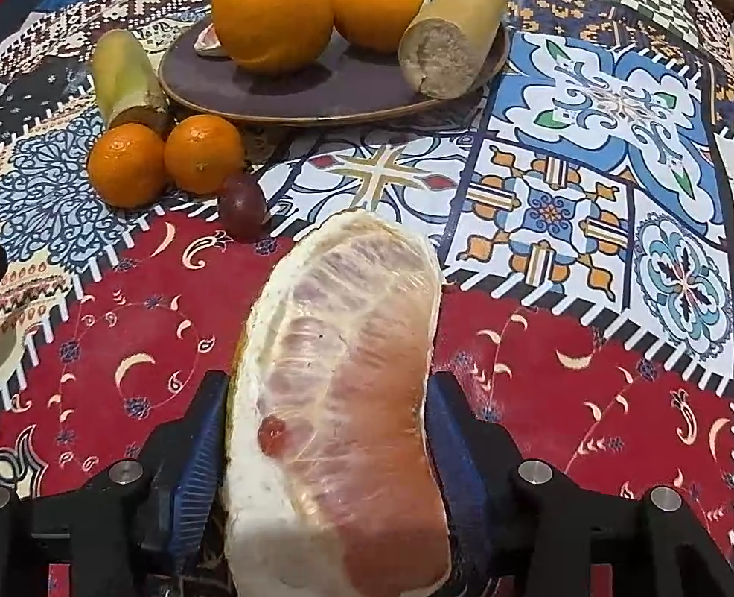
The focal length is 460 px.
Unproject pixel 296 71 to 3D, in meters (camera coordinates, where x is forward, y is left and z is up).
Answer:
(0.224, 0.036, 0.121)

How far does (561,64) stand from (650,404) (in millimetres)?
191

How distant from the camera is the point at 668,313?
0.146 meters

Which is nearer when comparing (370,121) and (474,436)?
(474,436)

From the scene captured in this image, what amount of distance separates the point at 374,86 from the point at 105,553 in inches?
8.58

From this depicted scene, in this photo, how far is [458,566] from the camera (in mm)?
101

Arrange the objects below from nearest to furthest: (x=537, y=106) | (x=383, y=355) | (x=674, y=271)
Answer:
(x=383, y=355)
(x=674, y=271)
(x=537, y=106)

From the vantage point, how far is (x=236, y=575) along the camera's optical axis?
86 mm

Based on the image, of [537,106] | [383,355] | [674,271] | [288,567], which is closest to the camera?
[288,567]

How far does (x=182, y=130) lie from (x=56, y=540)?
0.158 meters

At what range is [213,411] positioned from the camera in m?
0.098

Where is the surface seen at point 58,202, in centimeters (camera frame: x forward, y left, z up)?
(18.2, 14.7, 4.5)

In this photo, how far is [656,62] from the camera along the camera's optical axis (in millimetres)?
220

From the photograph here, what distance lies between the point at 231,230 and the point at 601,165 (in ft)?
0.504

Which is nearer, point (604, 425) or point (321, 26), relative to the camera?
point (604, 425)

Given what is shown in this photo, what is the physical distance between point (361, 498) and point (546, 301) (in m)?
0.085

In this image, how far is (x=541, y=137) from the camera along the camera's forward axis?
0.596 ft

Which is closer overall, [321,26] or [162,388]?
[162,388]

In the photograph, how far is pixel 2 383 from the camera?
0.129m

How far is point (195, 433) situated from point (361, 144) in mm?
140

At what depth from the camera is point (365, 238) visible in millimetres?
137

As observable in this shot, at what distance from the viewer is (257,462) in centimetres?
9.7

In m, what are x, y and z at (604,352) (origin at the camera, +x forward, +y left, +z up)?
(0.134, -0.077, -0.018)
